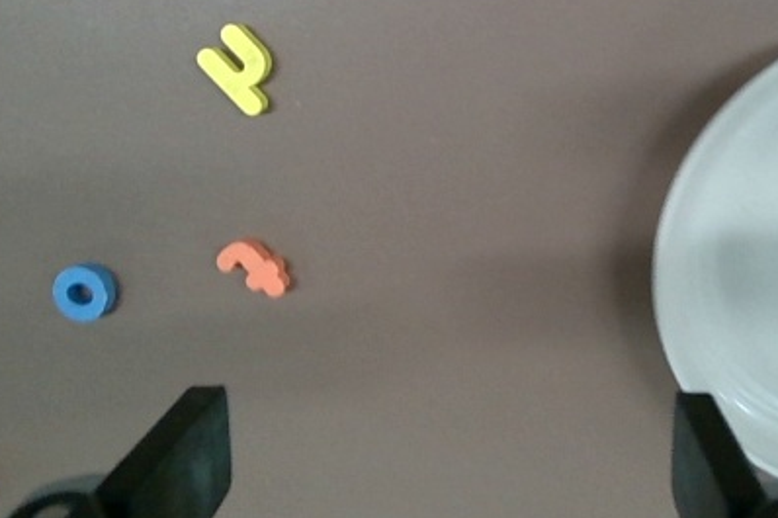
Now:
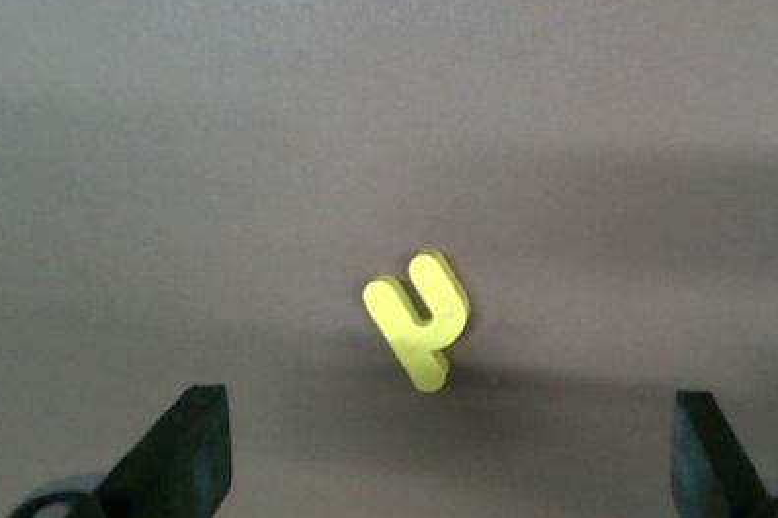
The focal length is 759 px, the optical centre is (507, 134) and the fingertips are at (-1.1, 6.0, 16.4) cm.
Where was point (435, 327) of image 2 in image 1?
[247, 71]
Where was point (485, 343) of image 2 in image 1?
[288, 78]
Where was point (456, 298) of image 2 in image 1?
[256, 49]
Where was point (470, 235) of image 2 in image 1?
[263, 9]
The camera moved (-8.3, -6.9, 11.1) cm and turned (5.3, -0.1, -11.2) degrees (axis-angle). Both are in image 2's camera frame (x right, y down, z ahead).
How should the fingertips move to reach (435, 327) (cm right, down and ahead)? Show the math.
In image 1: (247, 71)
Lens distortion: small
Without the rotation = (247, 71) rotated by (-5.3, 0.1, 11.2) degrees = (260, 92)
Shift in y = 92 − 327 = -235 px
Pixels from centre = 92 − 134 = -42 px
Depth = (focal length × move down − pixels from centre × move ahead) / shift = (759 × (-6.9) − (-42) × 11.1) / (-235) = (-5237.1 − (-466.2)) / (-235) = -4770.9 / (-235) = 20.3 cm
Right of the camera = (x − centre x) × depth / focal length = (435 − 507) × 20.3 / 759 = -1.9 cm
Down from the camera = (y − centre y) × depth / focal length = (327 − 134) × 20.3 / 759 = 5.2 cm
From the fingertips = (right, down, depth) − fingertips = (-1.9, 5.2, 20.3) − (-1.1, 6.0, 16.4) = (-0.8, -0.8, 3.9) cm
Is that point where the fingertips would close? no
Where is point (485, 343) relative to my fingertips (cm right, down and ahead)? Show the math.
In image 1: (288, 78)
Lens distortion: small
Without the rotation = (288, 78) rotated by (-5.3, 0.1, 11.2) degrees = (299, 107)
Shift in y = 107 − 343 = -236 px
Pixels from centre = 107 − 134 = -27 px
Depth = (focal length × move down − pixels from centre × move ahead) / shift = (759 × (-6.9) − (-27) × 11.1) / (-236) = (-5237.1 − (-299.7)) / (-236) = -4937.4 / (-236) = 20.9 cm
Right of the camera = (x − centre x) × depth / focal length = (485 − 507) × 20.9 / 759 = -0.6 cm
Down from the camera = (y − centre y) × depth / focal length = (343 − 134) × 20.9 / 759 = 5.8 cm
From the fingertips = (right, down, depth) − fingertips = (-0.6, 5.8, 20.9) − (-1.1, 6.0, 16.4) = (0.5, -0.2, 4.5) cm
Is that point where the fingertips would close? no
